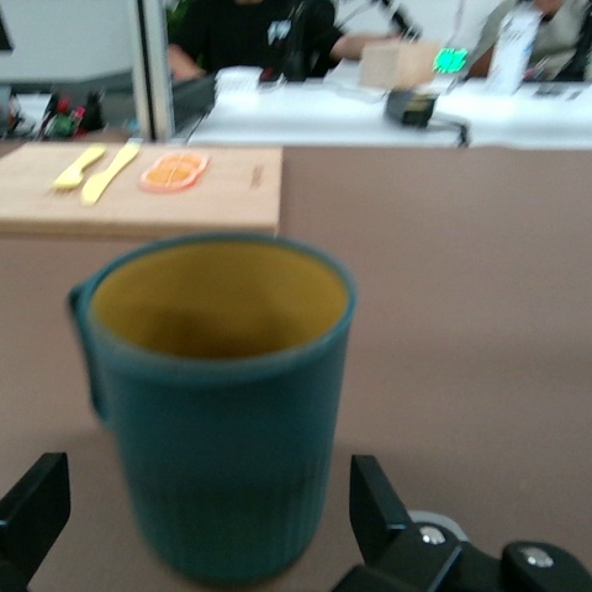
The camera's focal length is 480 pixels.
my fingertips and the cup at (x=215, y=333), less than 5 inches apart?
yes
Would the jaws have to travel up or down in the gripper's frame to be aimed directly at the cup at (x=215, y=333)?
up
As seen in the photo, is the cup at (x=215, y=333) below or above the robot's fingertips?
above
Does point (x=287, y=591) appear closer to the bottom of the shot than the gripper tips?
yes
